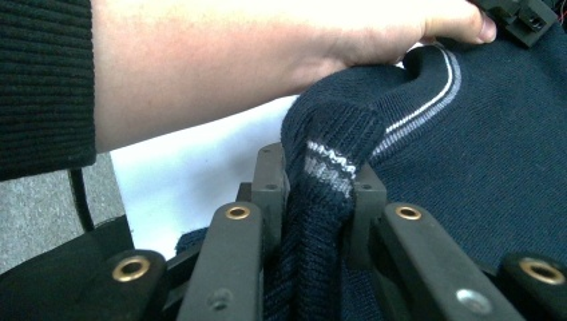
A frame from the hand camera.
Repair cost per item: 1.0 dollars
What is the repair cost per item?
1.0 dollars.
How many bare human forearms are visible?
One.
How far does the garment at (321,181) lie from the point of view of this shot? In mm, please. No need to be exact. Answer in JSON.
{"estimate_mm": 83}
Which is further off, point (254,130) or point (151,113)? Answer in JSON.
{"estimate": "point (254,130)"}
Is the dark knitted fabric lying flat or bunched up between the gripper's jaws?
It is bunched up between the jaws.
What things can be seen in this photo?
A dark knitted fabric with pale stripes, black gripper jaws, a person's arm in a dark sleeve, a white surface and a grey floor are in view.
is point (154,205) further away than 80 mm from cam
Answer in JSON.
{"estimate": true}
